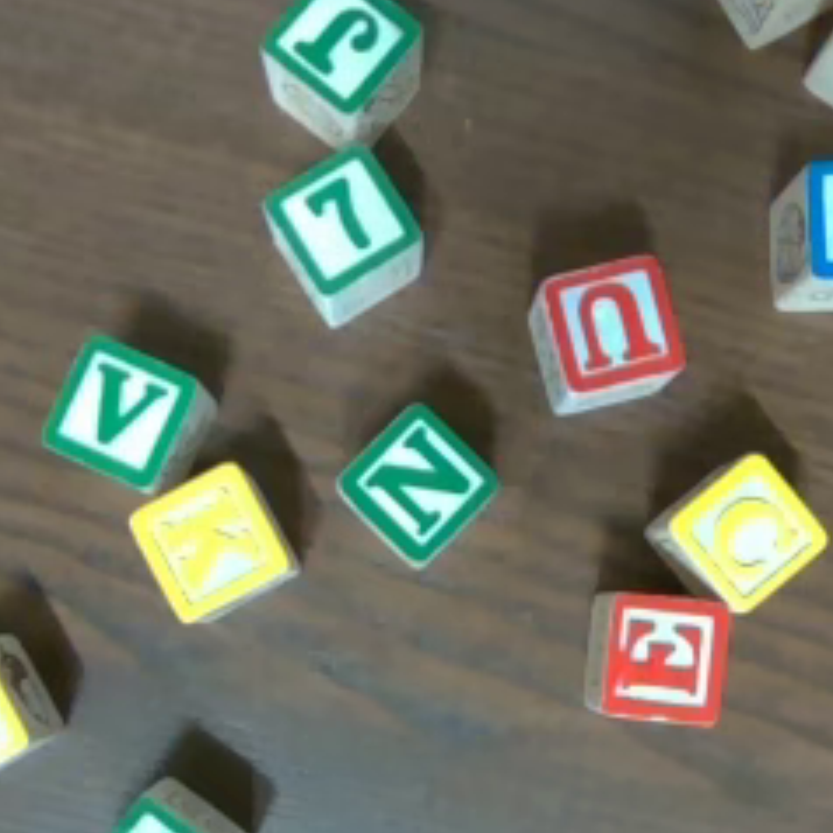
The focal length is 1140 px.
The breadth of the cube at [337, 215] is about 3.1 cm.
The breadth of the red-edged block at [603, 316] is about 3.4 cm.
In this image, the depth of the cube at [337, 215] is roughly 27.9 cm.
